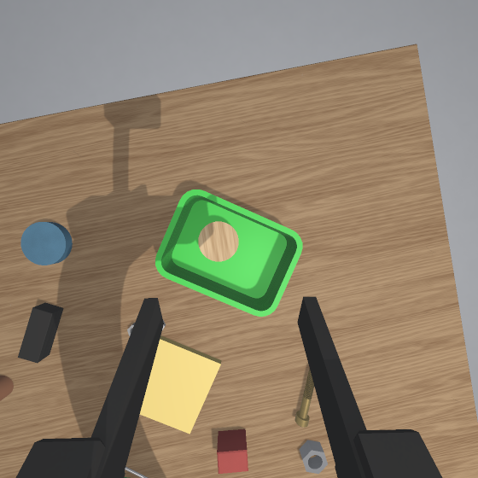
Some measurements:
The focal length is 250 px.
| the block near (40, 332) offset left or right of the jaws | Left by 0.249m |
| the cylinder near (218, 241) depth estimate | 0.314m |
| fingertips to the bolt near (305, 403) | 0.321m |
| the tile near (178, 384) forward separation from fingertips along the approach axis | 0.102m |
| claw tip to the block near (232, 451) distance | 0.325m |
